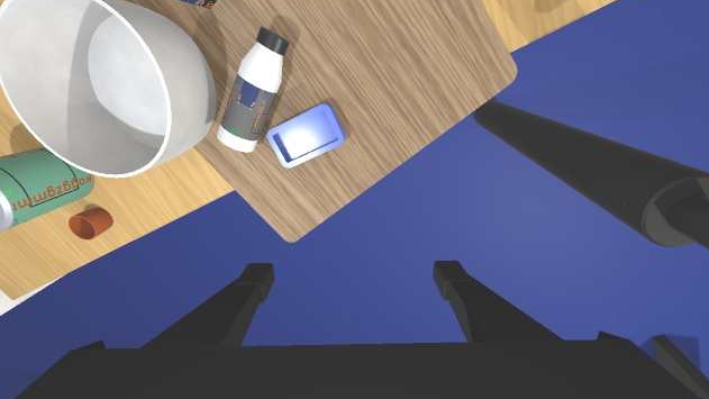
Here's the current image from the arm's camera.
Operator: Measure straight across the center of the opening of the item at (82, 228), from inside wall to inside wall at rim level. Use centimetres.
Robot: 3.5 cm.
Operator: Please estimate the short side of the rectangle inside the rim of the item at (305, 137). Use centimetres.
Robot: 3.5 cm.
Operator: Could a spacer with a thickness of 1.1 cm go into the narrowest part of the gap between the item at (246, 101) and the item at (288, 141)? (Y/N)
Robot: N.
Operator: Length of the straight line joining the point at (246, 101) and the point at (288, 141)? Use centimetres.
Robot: 6.5 cm.
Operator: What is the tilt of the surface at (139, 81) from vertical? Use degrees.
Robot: 90°.
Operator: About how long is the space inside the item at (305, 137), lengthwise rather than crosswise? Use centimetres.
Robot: 6.9 cm.
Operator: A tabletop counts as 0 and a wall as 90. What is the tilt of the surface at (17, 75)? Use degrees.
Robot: 90°.
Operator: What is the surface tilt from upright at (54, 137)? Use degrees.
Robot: 0°.
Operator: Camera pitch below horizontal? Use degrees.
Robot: 67°.
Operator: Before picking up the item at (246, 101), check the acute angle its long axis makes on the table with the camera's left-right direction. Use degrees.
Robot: 61°.
